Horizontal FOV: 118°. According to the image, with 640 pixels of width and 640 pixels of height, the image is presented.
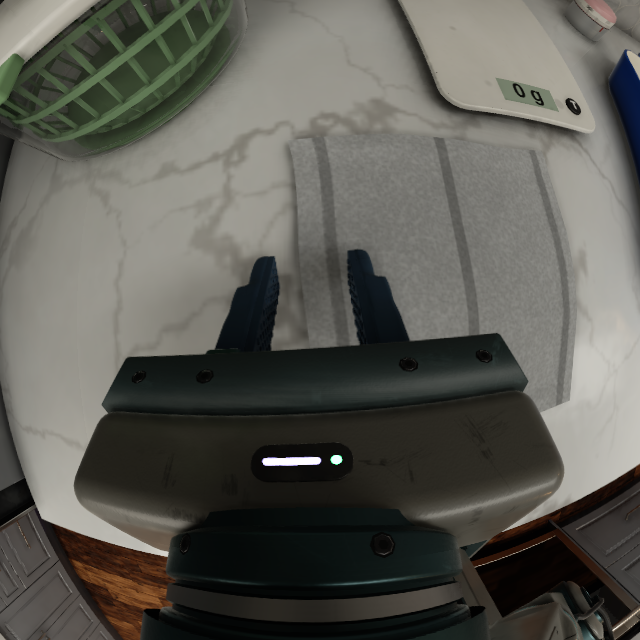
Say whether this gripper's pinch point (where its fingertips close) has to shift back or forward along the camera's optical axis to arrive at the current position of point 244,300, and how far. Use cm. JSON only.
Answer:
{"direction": "back", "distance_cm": 3.9}

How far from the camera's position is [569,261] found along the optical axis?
6.97 inches

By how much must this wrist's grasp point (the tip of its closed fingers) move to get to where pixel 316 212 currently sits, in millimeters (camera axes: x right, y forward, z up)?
(2, 21, 39)

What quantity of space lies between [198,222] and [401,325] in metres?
0.15

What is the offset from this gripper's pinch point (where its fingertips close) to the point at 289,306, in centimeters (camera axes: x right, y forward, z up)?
(-1.5, 2.7, -1.9)

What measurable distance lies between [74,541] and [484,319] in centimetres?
240.0

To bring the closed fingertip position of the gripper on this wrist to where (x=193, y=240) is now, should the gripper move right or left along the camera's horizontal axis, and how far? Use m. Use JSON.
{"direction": "left", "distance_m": 0.080}

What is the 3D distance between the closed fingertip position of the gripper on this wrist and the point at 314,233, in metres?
0.03

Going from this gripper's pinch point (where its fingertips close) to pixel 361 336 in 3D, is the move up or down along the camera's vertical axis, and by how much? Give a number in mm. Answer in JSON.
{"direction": "down", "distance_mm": 33}

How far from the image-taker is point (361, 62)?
18.4 centimetres

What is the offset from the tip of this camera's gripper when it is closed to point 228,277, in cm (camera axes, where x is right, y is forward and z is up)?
(-5.4, 2.8, 0.0)

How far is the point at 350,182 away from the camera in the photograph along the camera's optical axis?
18.3 centimetres

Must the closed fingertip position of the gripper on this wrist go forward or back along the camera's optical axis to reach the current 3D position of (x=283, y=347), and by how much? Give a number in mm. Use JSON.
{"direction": "forward", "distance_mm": 27}

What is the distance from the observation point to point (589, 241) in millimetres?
181

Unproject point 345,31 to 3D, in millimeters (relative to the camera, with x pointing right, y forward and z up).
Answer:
(22, 184, 249)

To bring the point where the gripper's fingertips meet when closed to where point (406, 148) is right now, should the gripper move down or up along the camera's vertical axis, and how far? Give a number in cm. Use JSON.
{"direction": "up", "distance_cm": 8.7}

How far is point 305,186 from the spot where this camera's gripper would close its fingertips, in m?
0.06

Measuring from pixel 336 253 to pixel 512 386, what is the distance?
0.14 meters

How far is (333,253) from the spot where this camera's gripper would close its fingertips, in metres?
0.03

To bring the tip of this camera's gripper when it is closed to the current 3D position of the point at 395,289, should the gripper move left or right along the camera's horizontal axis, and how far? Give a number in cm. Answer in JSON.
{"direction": "right", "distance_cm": 5.0}
